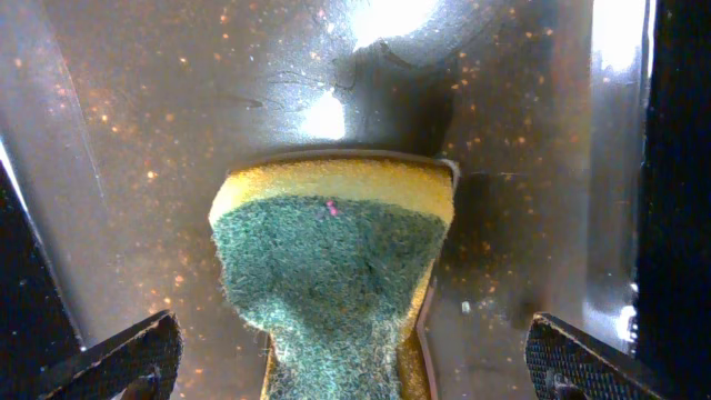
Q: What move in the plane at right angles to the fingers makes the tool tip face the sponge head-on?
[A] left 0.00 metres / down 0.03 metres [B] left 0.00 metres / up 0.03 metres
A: B
